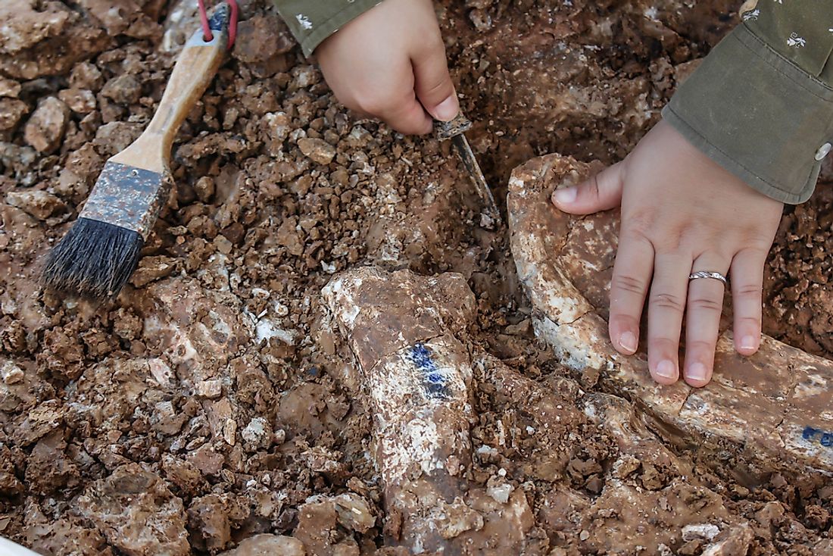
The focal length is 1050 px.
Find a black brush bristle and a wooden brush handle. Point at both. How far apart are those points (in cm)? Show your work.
Black brush bristle: pixel (93, 259), depth ≈ 65.4 cm
Wooden brush handle: pixel (178, 96), depth ≈ 71.6 cm
Difference in the image plane ≈ 11.9 cm
Depth difference = 71.6 - 65.4 = 6.2 cm
Distance = √(difference in the image plane² + depth difference²) = √(11.9² + 6.2²) = 13.4 cm
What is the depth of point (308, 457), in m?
0.608
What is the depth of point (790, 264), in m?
0.714
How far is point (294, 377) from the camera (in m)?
0.652
